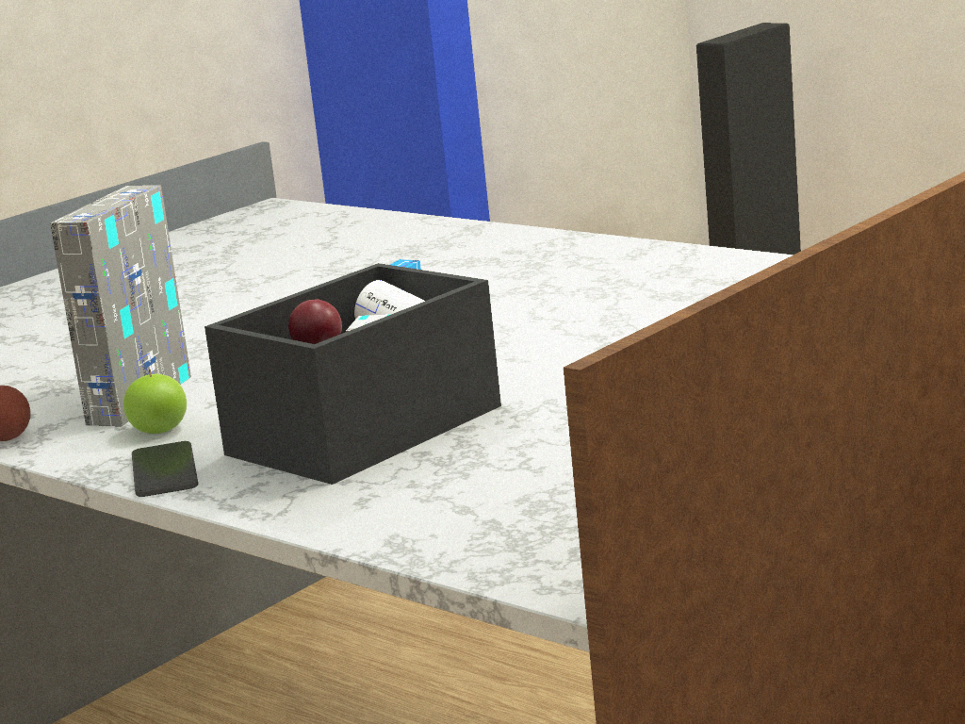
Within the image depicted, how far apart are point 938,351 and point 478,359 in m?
0.57

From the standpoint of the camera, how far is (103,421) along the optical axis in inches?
99.99

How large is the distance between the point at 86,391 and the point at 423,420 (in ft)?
1.61

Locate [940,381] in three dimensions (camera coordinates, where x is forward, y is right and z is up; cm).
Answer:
(226.2, 54.4, -2.3)

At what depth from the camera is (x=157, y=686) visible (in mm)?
3617

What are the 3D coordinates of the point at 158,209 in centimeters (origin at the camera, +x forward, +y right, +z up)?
(261.5, -44.5, 20.9)

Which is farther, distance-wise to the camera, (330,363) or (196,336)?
(196,336)

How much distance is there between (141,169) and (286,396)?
9.295ft

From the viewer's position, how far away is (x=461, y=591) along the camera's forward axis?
1938 millimetres

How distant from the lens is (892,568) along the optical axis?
7.329 feet

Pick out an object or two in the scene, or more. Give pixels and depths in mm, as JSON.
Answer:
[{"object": "phone", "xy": [164, 468], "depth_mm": 2339}]

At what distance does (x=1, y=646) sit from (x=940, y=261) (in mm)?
1936

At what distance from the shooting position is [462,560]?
200.8 cm

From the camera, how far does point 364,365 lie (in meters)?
2.27

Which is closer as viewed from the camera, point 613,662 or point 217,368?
point 613,662

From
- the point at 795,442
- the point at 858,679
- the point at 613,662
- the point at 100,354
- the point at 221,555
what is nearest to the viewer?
the point at 613,662

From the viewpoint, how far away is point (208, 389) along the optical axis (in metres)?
2.65

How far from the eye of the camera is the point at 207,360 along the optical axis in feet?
9.11
